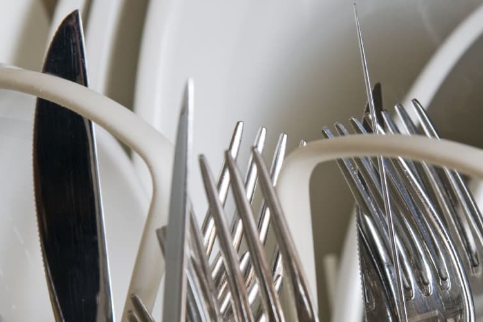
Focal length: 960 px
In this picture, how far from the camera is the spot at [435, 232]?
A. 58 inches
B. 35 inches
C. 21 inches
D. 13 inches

D

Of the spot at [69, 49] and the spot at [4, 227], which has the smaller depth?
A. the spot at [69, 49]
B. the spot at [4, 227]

A

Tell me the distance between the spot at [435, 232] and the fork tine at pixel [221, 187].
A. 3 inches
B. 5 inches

A

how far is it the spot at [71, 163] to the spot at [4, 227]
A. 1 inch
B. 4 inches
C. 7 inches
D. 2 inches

B

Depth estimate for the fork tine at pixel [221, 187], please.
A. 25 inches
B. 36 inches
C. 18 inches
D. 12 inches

D

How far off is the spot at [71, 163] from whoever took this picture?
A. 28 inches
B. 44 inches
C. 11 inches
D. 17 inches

C

